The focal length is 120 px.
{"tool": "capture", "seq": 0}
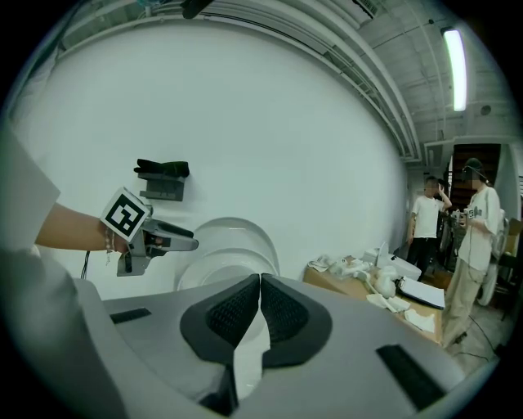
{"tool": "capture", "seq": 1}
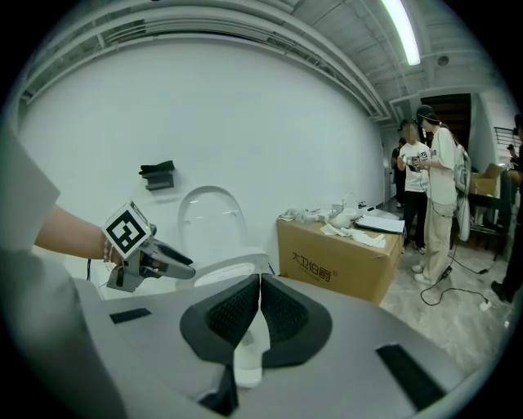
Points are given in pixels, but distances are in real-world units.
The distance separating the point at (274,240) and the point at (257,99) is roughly one hundred twenty-three centimetres.
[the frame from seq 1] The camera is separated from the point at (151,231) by twenty centimetres.
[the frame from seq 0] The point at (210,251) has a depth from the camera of thirty-seven centimetres.
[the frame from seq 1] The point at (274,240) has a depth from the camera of one hundred six centimetres.
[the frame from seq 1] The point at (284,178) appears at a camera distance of one hundred three centimetres.
